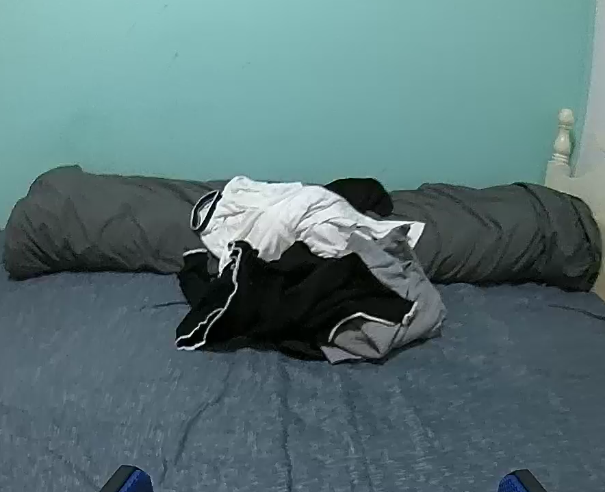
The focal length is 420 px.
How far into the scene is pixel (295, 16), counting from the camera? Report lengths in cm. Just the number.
116.8
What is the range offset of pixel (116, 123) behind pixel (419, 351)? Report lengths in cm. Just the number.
40.9
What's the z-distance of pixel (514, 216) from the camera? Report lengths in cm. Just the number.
113.1
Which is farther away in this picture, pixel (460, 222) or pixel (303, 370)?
pixel (460, 222)
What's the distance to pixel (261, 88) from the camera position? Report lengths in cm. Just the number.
123.5
